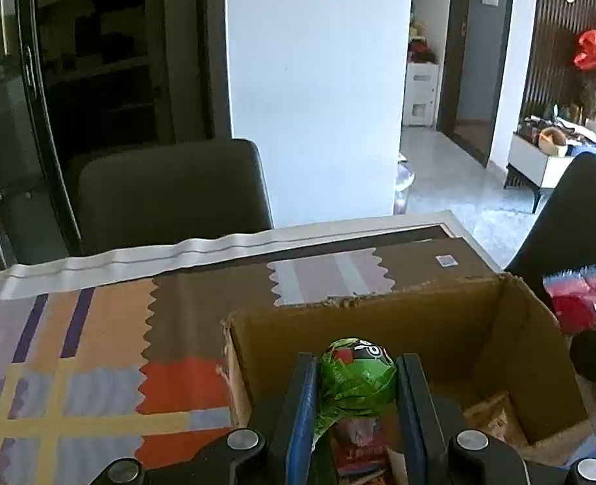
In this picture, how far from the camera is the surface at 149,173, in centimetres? 70.6 cm
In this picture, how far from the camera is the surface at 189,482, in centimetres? 6.5 cm
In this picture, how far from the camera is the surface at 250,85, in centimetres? 123.0 cm
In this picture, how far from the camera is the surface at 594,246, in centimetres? 62.1 cm
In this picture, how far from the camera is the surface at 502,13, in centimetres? 253.0 cm
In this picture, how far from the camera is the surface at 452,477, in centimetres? 6.6 cm
